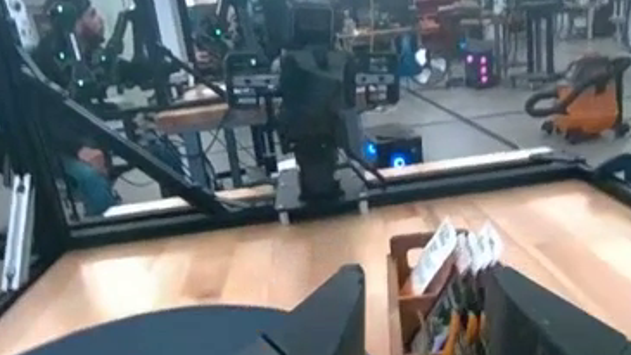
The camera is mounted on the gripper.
**Question:** the camera and point x=348, y=189 more than 68 inches apart?
**Answer:** no

**Question:** the camera and point x=431, y=345 more than 6 inches apart?
**Answer:** yes

**Question:** the camera and point x=239, y=338 more than 14 inches apart?
**Answer:** yes

**Question:** the camera and point x=189, y=277 more than 40 inches apart?
**Answer:** no

